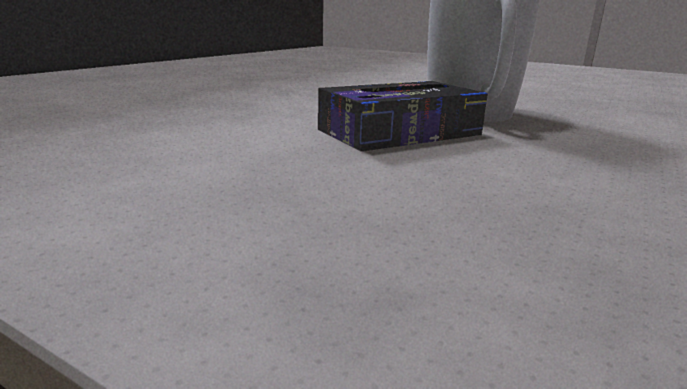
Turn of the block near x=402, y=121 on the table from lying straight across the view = 29 degrees
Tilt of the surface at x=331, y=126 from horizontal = 90 degrees
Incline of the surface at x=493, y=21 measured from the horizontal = 88 degrees
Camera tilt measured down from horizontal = 22 degrees
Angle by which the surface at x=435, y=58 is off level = 86 degrees
